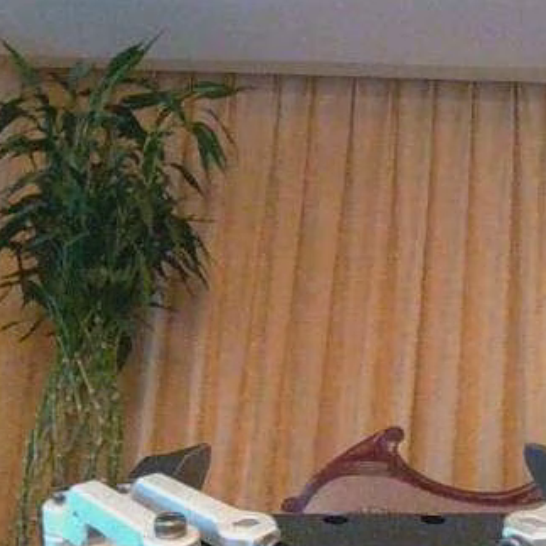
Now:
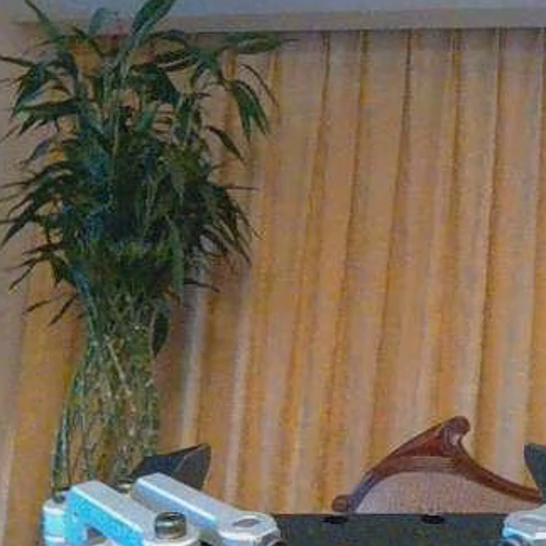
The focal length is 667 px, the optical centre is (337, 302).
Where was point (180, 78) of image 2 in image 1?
[146, 119]
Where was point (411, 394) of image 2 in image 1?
[353, 407]
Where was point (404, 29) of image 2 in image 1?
[349, 78]
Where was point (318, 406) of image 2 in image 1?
[268, 418]
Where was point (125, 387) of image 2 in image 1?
[93, 401]
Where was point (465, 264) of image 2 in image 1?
[402, 290]
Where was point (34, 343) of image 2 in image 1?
out of view
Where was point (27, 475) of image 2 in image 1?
out of view
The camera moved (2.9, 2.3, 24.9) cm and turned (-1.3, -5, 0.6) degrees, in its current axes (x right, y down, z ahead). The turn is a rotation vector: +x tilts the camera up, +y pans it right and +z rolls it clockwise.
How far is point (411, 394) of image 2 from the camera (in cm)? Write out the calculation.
In image 1: (353, 407)
Lens distortion: small
Corrected for the turn = (353, 407) rotated by (1.3, 5, -0.6) degrees = (412, 392)
Parallax in y = 392 - 394 = -2 px, too small to triangulate
Depth by eye ≈ 245.7 cm
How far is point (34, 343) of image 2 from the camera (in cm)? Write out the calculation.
In image 1: out of view, so can't triangulate
Depth by eye ≈ 272.9 cm
